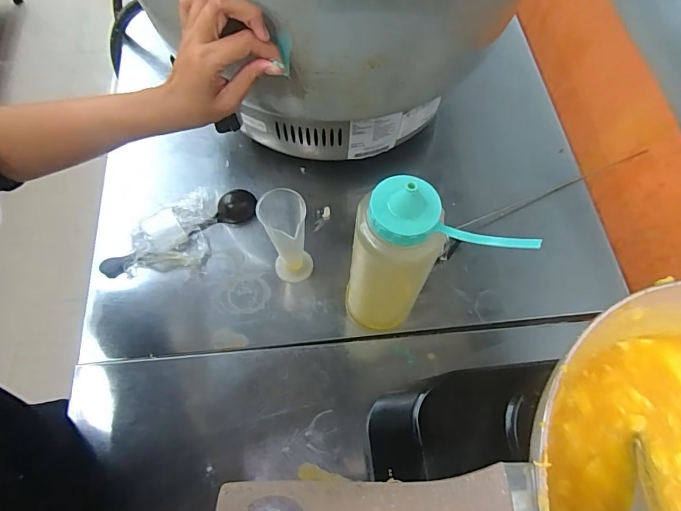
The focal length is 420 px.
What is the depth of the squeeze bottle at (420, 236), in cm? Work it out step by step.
Opposite edges: (373, 330), (538, 239)
Actual size parallel to the image plane ≈ 19.5 cm
Size in pixels = √((538 - 373)² + (330 - 239)²) = 188 px
Depth = focal length · actual size / size in pixels = 420 · 19.5 / 188 = 43.6 cm
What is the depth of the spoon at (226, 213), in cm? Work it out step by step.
Opposite edges: (98, 266), (256, 200)
Actual size parallel to the image plane ≈ 22.9 cm
Size in pixels = √((256 - 98)² + (266 - 200)²) = 171 px
Depth = focal length · actual size / size in pixels = 420 · 22.9 / 171 = 56.2 cm
